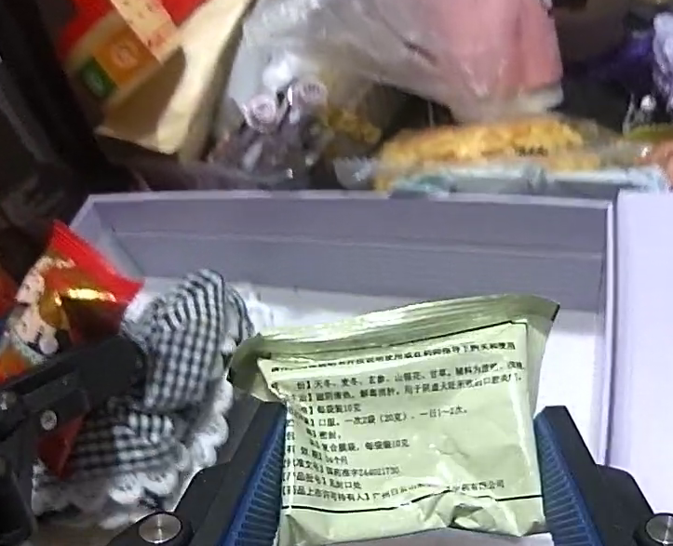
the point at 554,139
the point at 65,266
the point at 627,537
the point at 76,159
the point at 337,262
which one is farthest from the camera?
the point at 76,159

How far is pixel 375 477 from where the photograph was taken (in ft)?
0.371

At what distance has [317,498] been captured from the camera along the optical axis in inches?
4.39

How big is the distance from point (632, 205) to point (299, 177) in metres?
0.122

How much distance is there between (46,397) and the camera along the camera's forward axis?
136 mm

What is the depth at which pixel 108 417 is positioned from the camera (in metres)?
0.166

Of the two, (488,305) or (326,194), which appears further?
(326,194)

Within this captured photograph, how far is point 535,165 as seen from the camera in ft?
0.580

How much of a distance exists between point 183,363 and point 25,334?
0.172 feet

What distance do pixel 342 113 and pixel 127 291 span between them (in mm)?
103

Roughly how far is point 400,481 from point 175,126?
19.7 centimetres

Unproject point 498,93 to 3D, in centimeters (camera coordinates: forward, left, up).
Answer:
(22.2, -6.5, 7.4)

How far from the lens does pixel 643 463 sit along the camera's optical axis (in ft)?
0.349

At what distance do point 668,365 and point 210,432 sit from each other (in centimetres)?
14.1

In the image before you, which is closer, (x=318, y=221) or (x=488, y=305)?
(x=488, y=305)

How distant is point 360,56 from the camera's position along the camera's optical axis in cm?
19.0

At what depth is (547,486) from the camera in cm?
9.9

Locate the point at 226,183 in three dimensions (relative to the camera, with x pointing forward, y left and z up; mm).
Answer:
(239, 47, 37)

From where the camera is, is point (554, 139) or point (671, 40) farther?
point (671, 40)

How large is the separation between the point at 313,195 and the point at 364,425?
0.100 m

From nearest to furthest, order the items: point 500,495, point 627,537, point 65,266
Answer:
point 627,537 < point 500,495 < point 65,266

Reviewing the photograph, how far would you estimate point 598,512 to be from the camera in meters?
0.078

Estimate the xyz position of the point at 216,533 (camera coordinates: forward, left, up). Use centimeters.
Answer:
(7.9, 1.9, -3.9)
